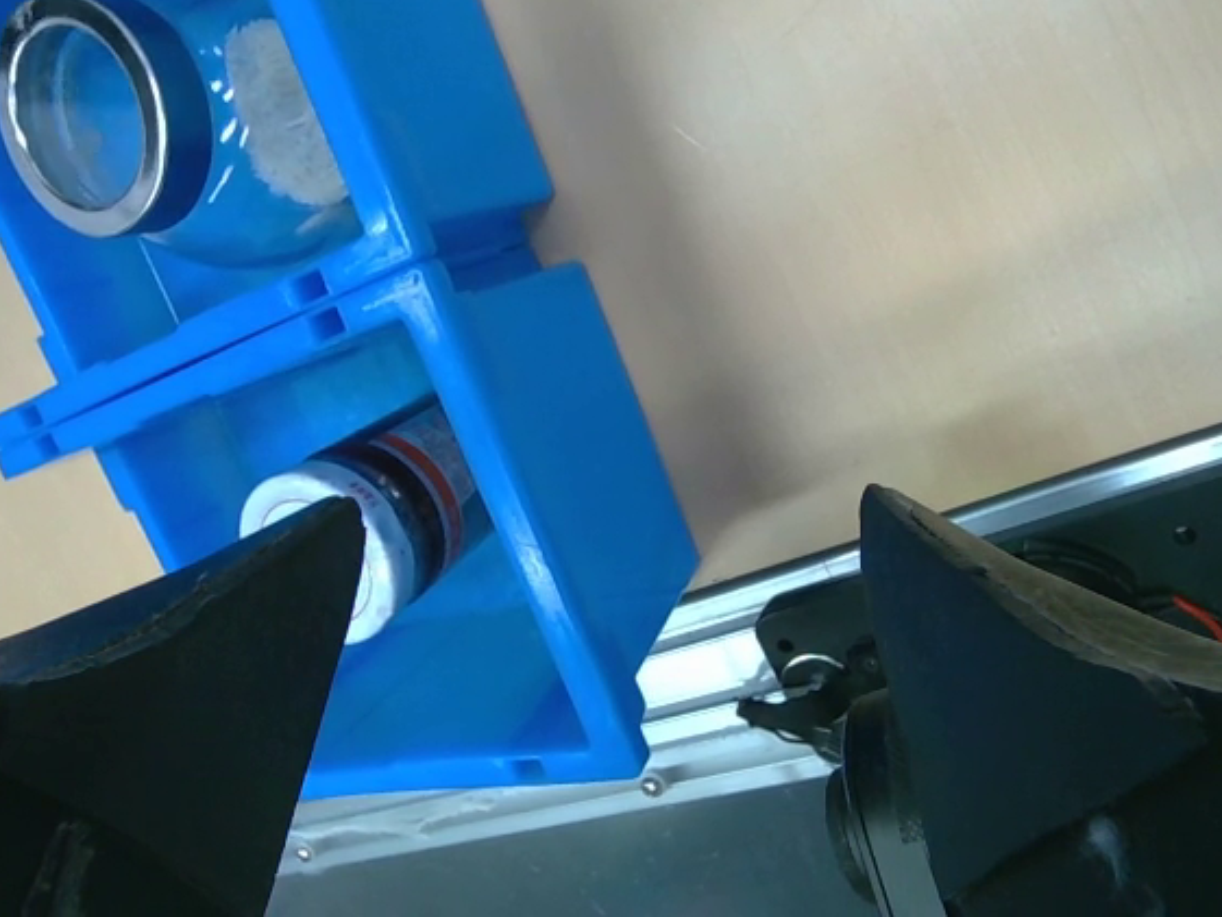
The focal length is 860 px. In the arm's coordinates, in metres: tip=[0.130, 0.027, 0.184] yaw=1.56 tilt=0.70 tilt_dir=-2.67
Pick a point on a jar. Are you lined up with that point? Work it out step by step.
Jar: at (404, 471)
Spot straight below the gripper: (800, 335)
Gap right in the picture ≈ -0.116 m
Gap up in the picture ≈ -0.039 m
Picture right, in the arm's axes = (cos(yaw), sin(yaw)) = (cos(1.56), sin(1.56)) = (0.011, 1.000)
Picture up, in the arm's axes = (-sin(yaw), cos(yaw)) = (-1.000, 0.011)
Move = gap right × picture right + gap up × picture up = -0.116 × (0.011, 1.000) + (-0.039) × (-1.000, 0.011) = (0.038, -0.116) m
Goal = tip + move = (0.130, 0.027) + (0.038, -0.116) = (0.168, -0.089) m
Length of the move = √(0.038² + (-0.116)²) = 0.122 m
Lined up (within 0.02 m)? 0.122 ≥ 0.02, so no
